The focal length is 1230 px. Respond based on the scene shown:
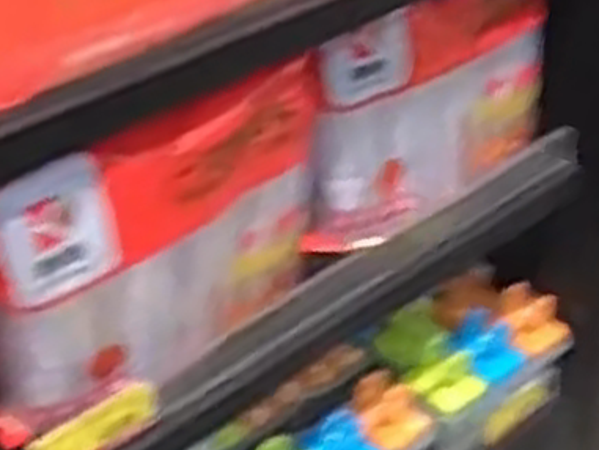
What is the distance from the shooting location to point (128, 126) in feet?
2.649

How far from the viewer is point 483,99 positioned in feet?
3.729

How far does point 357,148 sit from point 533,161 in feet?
0.622

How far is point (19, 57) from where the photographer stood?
756 millimetres

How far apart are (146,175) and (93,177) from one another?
0.127ft

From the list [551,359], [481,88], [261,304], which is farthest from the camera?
[551,359]

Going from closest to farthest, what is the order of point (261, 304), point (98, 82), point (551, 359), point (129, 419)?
point (98, 82) → point (129, 419) → point (261, 304) → point (551, 359)

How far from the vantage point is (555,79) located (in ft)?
3.788

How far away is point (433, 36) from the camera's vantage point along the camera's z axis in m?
1.021

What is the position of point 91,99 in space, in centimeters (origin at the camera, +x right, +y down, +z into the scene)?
(-12.7, -7.7, 78.0)

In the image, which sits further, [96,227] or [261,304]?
[261,304]

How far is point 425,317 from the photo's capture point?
4.244 feet

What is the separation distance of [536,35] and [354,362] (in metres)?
0.392

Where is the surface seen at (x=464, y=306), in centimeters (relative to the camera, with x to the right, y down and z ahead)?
(17.7, 8.7, 131.6)

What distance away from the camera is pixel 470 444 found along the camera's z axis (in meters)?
1.277

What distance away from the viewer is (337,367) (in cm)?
128.8

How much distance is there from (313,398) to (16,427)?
16.42 inches

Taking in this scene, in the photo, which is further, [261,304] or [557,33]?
[557,33]

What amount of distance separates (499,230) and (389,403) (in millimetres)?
212

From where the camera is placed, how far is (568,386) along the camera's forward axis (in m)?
1.408

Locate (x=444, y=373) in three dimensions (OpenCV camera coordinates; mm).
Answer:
(148, 152, 1253)

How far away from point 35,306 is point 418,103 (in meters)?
0.425

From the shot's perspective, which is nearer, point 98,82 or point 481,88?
point 98,82
